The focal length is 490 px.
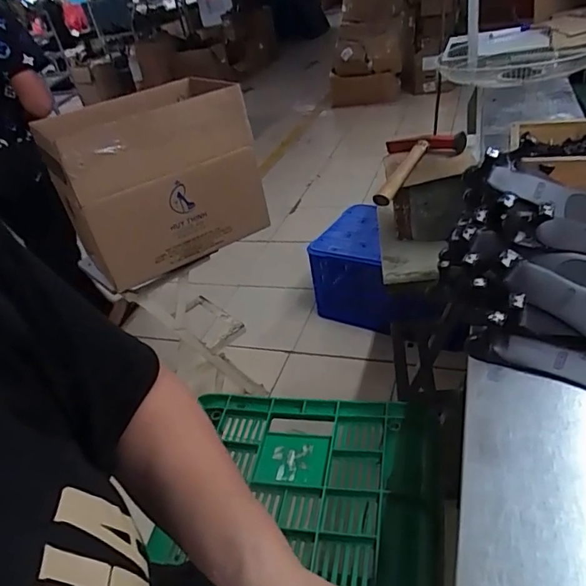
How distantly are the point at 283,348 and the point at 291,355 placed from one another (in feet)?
0.141

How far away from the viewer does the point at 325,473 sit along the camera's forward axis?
2.270 feet

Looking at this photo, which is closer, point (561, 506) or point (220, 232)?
point (561, 506)

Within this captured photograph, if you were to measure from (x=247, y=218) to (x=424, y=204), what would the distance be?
0.547m

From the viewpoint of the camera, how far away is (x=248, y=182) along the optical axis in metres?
1.272

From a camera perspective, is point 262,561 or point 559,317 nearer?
point 262,561

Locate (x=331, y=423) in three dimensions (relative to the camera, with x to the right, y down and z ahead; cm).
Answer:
(6.0, 20.4, 76.4)

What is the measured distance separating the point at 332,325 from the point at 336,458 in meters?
1.201

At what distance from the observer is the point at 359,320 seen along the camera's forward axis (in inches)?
72.43

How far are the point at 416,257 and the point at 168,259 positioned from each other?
0.633 m

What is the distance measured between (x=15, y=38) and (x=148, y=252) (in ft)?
2.286

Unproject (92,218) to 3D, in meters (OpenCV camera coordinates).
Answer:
(-0.463, -0.173, 1.126)

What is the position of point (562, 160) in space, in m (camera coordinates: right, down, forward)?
(0.411, -0.201, 0.742)

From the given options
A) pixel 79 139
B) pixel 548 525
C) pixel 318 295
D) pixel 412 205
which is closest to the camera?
pixel 548 525

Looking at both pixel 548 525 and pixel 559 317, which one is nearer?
pixel 548 525

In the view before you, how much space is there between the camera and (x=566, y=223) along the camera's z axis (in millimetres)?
549

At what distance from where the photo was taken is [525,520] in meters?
0.366

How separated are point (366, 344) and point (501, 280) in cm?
125.9

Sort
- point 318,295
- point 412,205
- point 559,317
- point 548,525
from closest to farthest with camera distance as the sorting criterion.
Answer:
1. point 548,525
2. point 559,317
3. point 412,205
4. point 318,295

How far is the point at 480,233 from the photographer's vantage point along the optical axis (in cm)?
58.0

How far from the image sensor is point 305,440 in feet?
2.457

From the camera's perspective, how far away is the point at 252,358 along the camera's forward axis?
6.230 ft

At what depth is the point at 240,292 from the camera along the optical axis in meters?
2.239
